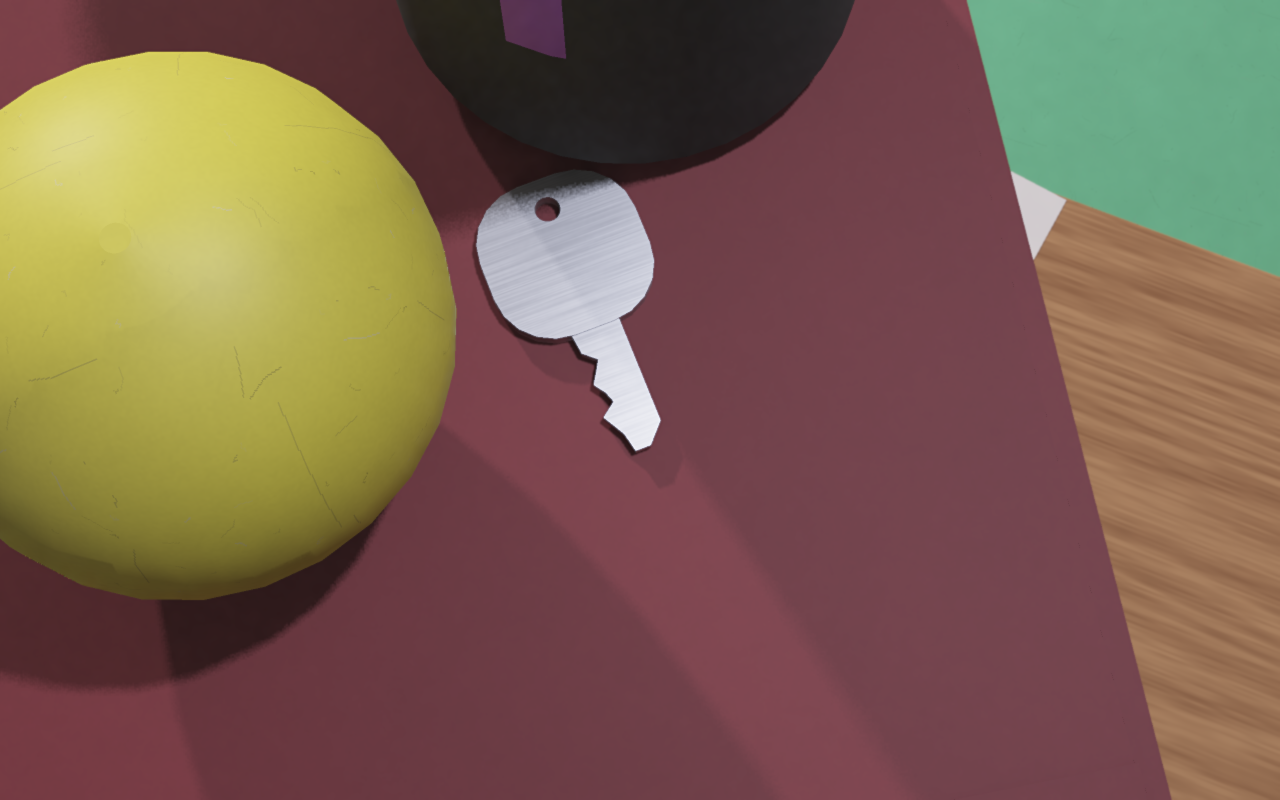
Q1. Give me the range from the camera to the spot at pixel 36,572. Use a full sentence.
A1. The photo places the spot at pixel 36,572 at a depth of 30cm.

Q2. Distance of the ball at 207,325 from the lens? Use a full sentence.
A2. Relative to the camera, the ball at 207,325 sits at a depth of 24cm.

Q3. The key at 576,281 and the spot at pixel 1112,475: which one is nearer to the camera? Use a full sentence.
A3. Between the key at 576,281 and the spot at pixel 1112,475, the one more in the foreground is the key at 576,281.

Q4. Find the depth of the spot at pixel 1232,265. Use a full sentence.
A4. The camera is separated from the spot at pixel 1232,265 by 92cm.

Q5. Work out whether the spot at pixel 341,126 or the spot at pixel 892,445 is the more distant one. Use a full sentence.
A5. Of the spot at pixel 341,126 and the spot at pixel 892,445, the one with the larger depth is the spot at pixel 892,445.

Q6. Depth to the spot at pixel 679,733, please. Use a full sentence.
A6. Measured from the camera, the spot at pixel 679,733 is 29cm away.

